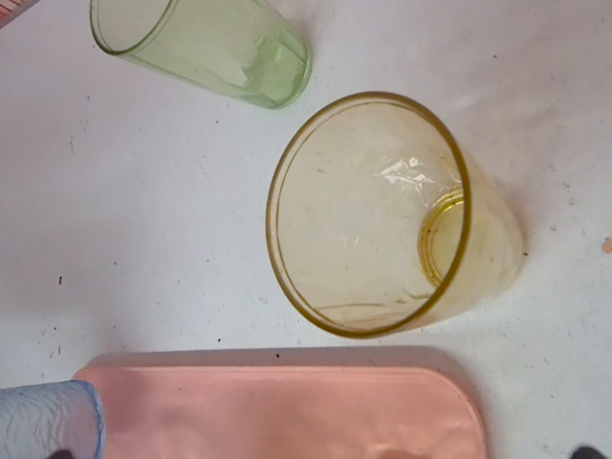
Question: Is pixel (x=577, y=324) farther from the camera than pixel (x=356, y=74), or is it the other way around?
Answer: pixel (x=356, y=74)

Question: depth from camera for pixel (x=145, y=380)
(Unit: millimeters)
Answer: 439

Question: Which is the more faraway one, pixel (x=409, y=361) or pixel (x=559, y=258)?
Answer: pixel (x=409, y=361)

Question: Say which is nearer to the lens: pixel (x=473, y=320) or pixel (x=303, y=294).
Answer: pixel (x=303, y=294)

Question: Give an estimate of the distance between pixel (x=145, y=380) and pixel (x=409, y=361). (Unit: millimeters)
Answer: 236

